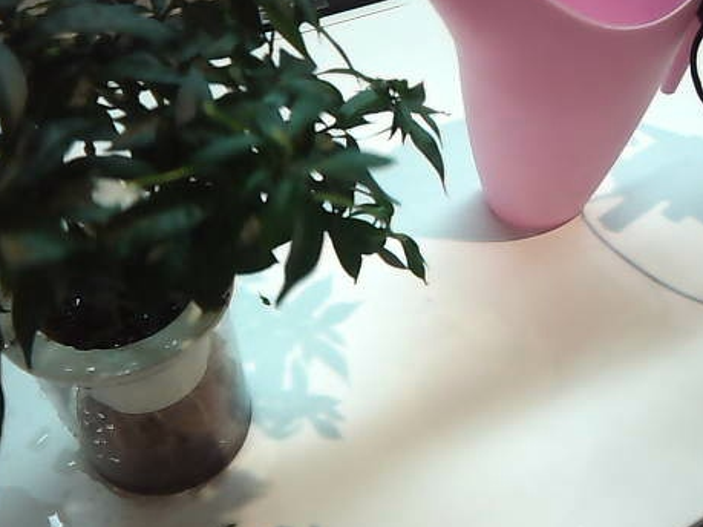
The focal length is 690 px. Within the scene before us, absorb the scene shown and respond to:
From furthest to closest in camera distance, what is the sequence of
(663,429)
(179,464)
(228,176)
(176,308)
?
1. (663,429)
2. (179,464)
3. (176,308)
4. (228,176)

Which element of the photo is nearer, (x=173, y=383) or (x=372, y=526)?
(x=173, y=383)

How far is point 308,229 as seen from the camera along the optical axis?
0.574 feet

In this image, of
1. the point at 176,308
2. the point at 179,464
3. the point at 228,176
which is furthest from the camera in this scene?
the point at 179,464

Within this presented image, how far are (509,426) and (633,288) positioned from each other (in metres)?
0.152

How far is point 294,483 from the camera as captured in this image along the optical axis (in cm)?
40.9

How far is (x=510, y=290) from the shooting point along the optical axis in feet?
1.645

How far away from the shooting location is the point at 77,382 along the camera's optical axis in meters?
0.301

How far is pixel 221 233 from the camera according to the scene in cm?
17.6

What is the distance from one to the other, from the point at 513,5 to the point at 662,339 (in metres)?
0.250

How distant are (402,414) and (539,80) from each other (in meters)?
0.220

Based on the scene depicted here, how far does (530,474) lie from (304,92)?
30.1 centimetres

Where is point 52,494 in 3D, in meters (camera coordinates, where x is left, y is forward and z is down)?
(0.173, 0.406, 0.134)

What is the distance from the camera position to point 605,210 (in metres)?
0.553

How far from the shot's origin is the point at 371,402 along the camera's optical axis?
444 millimetres

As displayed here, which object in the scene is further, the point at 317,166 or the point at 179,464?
the point at 179,464

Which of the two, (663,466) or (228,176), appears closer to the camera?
(228,176)

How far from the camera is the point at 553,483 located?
1.341ft

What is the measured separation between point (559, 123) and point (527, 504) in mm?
234

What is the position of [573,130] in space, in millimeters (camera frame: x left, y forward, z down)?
(-142, 445, -85)

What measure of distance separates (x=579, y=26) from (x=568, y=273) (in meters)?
0.195

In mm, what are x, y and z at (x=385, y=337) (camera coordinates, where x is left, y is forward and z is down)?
(-23, 476, 51)

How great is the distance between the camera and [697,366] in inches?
18.09
